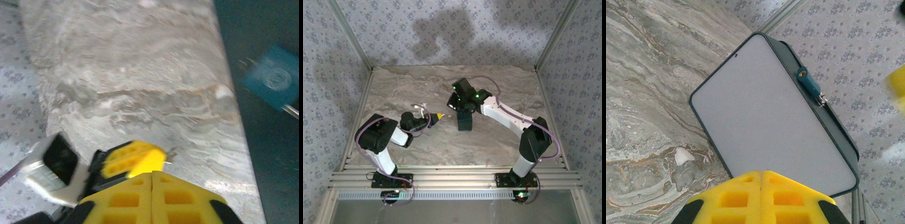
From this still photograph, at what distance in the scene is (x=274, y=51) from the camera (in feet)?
0.286

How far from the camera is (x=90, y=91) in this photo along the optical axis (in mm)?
393

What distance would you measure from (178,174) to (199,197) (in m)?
0.238

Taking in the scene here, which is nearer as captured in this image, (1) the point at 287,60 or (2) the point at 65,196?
(1) the point at 287,60

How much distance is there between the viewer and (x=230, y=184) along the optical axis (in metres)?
0.245

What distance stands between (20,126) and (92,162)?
466mm

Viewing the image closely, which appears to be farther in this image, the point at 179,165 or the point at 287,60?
the point at 179,165

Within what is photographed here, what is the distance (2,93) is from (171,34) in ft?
1.786

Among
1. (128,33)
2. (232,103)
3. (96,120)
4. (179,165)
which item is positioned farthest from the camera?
(96,120)

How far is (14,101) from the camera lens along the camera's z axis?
1.823 feet

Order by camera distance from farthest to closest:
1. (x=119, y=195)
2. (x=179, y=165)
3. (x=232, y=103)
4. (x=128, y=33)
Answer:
(x=128, y=33), (x=179, y=165), (x=232, y=103), (x=119, y=195)

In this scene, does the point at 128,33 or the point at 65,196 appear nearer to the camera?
the point at 65,196

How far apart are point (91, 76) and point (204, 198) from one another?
0.366 metres

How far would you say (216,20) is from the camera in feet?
0.741

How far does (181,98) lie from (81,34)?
0.868 ft

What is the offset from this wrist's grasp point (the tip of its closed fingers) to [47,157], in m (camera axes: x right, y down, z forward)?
(-0.095, 0.005, 0.071)

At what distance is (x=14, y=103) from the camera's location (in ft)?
1.820

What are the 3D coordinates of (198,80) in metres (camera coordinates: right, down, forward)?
(0.067, -0.043, 0.250)

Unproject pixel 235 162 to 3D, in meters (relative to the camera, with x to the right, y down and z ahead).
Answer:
(0.111, 0.067, 0.237)

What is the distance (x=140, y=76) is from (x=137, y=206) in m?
0.257

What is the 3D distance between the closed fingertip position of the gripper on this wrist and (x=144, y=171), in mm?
81

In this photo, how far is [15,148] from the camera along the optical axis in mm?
543

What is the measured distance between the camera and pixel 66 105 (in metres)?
0.459

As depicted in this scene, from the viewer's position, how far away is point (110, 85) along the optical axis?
0.354m

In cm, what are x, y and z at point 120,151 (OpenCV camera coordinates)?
(-3.3, 4.4, 20.4)

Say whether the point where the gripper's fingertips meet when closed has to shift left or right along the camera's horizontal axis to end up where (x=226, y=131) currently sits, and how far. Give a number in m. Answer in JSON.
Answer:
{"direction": "right", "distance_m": 0.099}

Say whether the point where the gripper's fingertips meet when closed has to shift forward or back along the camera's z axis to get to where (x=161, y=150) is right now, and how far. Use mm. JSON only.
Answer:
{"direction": "forward", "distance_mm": 90}
